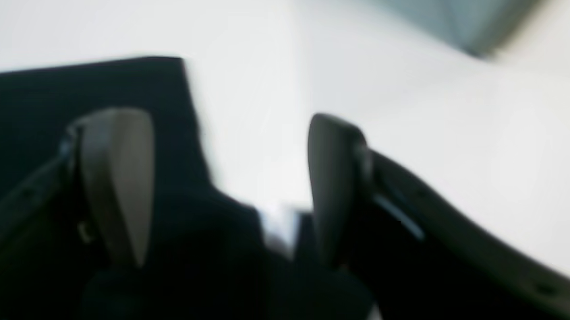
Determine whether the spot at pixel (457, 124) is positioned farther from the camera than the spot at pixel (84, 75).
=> yes
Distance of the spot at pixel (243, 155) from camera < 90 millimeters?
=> no
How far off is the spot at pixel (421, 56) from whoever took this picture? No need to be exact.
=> 277 millimeters
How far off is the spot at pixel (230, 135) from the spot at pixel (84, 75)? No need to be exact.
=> 98 millimeters
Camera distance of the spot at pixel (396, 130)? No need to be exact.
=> 244 millimeters
